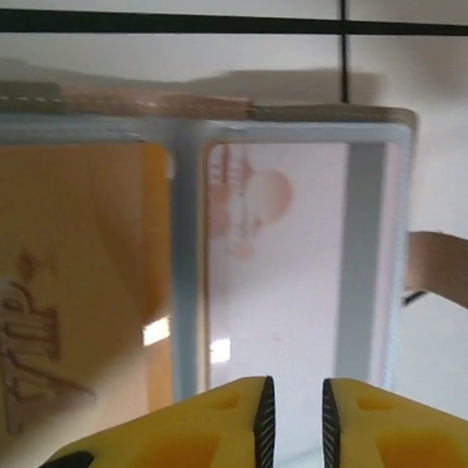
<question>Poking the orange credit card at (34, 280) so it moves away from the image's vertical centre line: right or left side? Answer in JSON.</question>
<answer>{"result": "right"}</answer>
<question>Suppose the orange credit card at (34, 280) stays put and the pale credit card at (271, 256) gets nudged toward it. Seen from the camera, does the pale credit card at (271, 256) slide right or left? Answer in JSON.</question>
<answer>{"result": "left"}</answer>
